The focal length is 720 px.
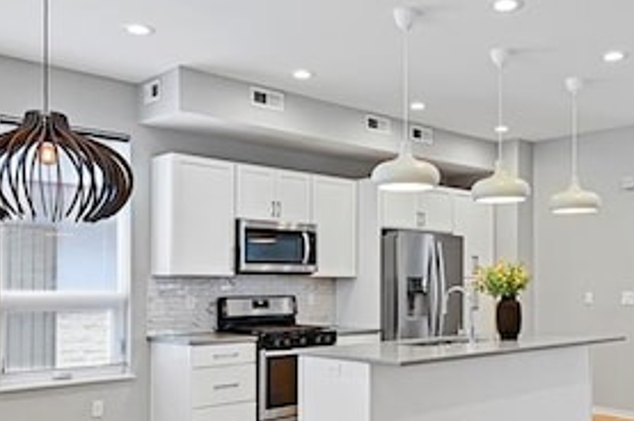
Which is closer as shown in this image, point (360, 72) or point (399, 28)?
point (399, 28)

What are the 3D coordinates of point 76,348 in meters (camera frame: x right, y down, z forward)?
(-1.73, 1.03, 5.43)

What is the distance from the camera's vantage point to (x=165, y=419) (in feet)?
17.9

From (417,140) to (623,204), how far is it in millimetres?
2106

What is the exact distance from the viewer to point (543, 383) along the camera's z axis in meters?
4.98

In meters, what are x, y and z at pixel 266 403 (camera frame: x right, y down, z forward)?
(-0.38, 1.51, 5.59)

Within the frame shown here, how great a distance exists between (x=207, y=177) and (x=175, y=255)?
66cm

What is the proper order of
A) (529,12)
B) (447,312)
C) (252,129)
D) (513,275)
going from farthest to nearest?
(447,312)
(252,129)
(513,275)
(529,12)

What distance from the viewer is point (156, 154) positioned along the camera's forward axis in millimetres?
5804

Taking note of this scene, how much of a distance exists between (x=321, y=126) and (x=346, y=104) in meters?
0.32

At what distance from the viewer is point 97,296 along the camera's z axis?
5495mm

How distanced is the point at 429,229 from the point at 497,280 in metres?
2.07

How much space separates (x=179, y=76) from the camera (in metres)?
5.34

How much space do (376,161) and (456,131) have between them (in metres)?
0.89

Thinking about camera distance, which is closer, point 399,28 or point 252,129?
point 399,28

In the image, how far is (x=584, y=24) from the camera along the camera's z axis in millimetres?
4235

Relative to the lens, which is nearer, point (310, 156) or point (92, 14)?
point (92, 14)

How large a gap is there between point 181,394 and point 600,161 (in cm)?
461

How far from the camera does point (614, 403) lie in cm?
676

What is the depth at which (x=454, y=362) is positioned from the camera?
14.3 feet

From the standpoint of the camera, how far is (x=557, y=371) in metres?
5.11

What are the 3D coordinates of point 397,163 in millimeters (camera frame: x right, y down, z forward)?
(461, -256, 4062)

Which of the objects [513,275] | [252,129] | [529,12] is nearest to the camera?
[529,12]
